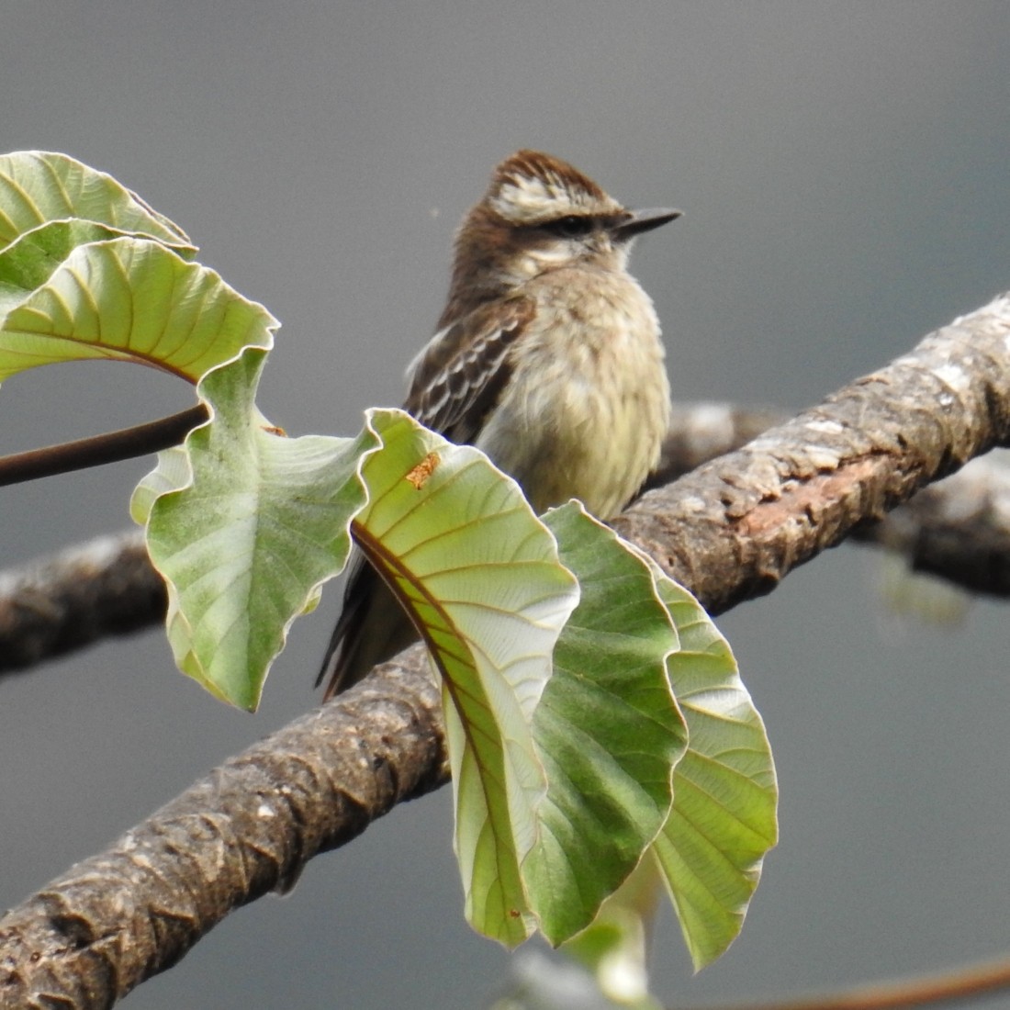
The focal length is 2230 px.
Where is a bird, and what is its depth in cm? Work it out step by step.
Pixel: (531, 367)
Edges: (324, 699), (607, 194)
Size in pixels = sqrt((607 - 324)**2 + (699 - 194)**2) = 579 px
Actual size ~ 13.0 cm
Depth = focal length * actual size / size in pixels = 2230 * 13.0 / 579 = 50.1 cm
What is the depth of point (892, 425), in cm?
38.4
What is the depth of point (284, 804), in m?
0.313
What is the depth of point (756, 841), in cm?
28.9
